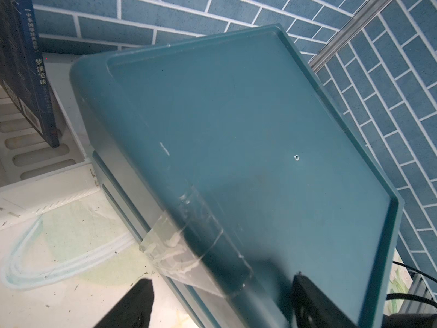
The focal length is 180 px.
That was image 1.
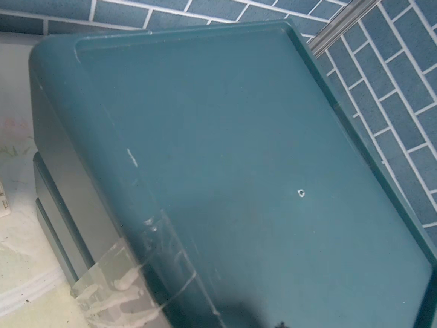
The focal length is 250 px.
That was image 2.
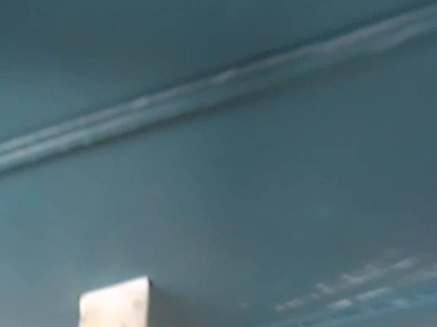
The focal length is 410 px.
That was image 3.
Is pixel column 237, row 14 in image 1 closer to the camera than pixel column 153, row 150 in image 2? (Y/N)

N

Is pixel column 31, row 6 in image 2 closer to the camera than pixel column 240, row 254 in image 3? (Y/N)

N

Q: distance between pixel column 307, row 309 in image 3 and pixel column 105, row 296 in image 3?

roughly 5.4 cm

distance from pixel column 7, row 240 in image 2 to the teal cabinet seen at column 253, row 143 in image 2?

roughly 25.7 cm

